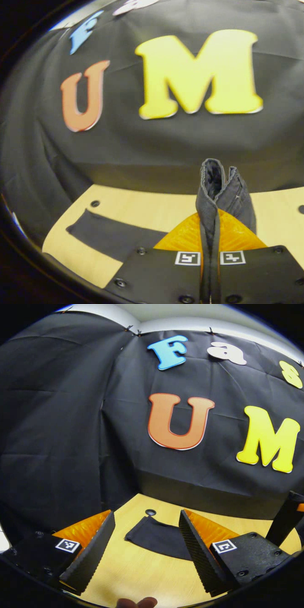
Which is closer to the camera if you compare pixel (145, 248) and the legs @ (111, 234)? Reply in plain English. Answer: Pixel (145, 248) is the nearer one.
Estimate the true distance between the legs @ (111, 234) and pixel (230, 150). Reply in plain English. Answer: It's about 519 millimetres.
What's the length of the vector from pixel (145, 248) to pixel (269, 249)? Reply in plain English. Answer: That's roughly 75 millimetres.
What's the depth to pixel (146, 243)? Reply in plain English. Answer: Close to 366 millimetres.
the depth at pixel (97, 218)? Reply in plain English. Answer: Somewhere near 515 millimetres.
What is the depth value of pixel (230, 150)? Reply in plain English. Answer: Estimated at 389 millimetres.
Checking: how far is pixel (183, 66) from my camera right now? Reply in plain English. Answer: I'd say 356 millimetres.
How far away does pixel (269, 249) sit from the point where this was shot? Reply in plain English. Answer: About 45 millimetres from the camera.
